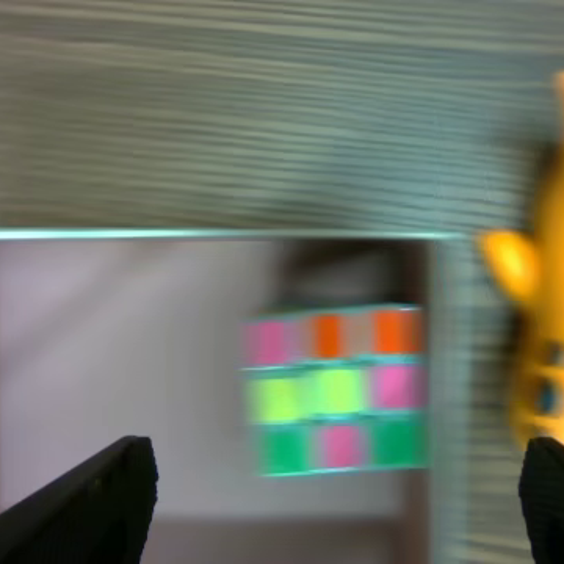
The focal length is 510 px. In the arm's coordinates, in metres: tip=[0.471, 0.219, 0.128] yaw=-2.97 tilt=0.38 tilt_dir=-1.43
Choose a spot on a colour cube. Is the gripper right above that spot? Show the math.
Colour cube: at (336, 375)
Going straight down, the gripper lands at: (327, 372)
Offset right in the image ≈ 0.003 m
Offset up in the image ≈ -0.001 m
Image right, in the arm's axes = (cos(yaw), sin(yaw)) = (cos(-2.97), sin(-2.97)) = (-0.985, -0.171)
Image up, in the arm's axes = (-sin(yaw), cos(yaw)) = (0.171, -0.985)
Move = offset right × image right + offset up × image up = 0.003 × (-0.985, -0.171) + (-0.001) × (0.171, -0.985) = (-0.003, 0.000) m
Goal = tip + move = (0.471, 0.219) + (-0.003, 0.000) = (0.468, 0.219) m
Length of the move = √((-0.003)² + 0.000²) = 0.003 m
Lined up (within 0.02 m)? 0.003 < 0.02, so yes
